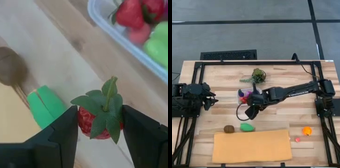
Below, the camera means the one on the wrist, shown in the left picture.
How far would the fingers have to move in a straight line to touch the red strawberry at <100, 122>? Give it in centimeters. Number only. 1.7
